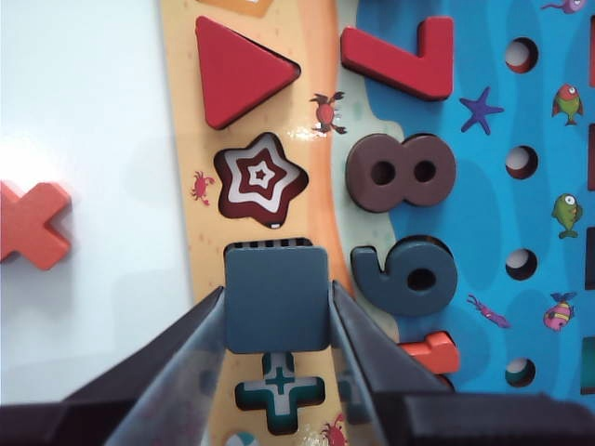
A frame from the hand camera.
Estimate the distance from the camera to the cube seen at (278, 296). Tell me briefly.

It's roughly 5.0 inches from the lens.

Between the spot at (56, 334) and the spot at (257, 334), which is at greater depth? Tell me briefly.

That's the spot at (56, 334).

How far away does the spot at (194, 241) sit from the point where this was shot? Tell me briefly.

6.2 inches, roughly.

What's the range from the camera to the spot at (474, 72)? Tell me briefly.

Somewhere near 5.9 inches.

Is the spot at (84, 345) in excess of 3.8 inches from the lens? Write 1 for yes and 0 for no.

1

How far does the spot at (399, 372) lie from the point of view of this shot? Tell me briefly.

The depth is 2.9 inches.

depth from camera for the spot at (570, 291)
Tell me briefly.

6.5 inches or so.

